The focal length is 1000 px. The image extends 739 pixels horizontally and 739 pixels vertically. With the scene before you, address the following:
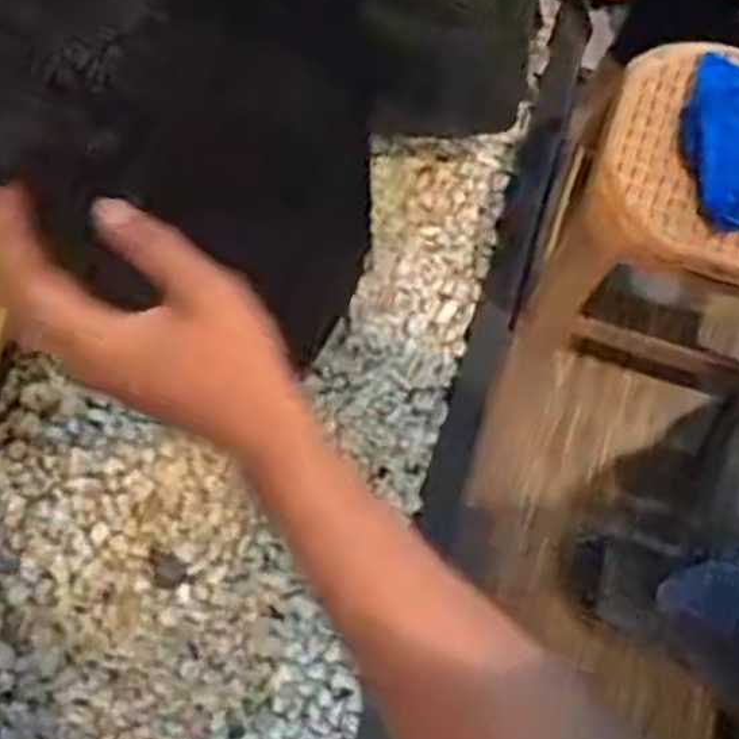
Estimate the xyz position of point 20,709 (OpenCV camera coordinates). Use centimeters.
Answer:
(-45.8, 44.8, 139.6)

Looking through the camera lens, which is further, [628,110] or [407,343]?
[407,343]

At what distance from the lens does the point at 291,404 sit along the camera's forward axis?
1.527ft

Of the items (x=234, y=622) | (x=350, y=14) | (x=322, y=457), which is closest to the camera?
(x=322, y=457)

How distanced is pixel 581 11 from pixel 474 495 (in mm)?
736

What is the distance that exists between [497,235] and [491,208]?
4.3 centimetres

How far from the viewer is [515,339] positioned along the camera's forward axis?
4.800ft

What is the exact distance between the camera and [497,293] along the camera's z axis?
1.458 metres

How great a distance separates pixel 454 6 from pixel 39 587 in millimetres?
940

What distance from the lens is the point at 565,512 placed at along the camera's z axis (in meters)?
1.449

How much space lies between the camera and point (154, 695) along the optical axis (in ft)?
4.558

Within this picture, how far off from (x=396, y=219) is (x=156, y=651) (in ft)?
2.232

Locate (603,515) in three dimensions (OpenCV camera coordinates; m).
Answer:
(0.338, 0.210, 1.447)

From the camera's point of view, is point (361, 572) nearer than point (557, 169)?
Yes

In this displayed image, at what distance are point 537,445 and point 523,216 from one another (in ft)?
1.108

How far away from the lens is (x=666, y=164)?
3.473ft

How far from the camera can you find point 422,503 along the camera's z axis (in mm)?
1398

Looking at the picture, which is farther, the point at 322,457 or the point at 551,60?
the point at 551,60

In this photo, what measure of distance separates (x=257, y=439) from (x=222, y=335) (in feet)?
0.164

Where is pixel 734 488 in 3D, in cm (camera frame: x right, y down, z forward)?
(52.5, 17.1, 143.0)

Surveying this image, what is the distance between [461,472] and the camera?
56.79 inches

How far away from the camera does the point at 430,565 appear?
0.474 metres

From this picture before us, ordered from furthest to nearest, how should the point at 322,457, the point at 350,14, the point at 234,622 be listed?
the point at 234,622
the point at 350,14
the point at 322,457
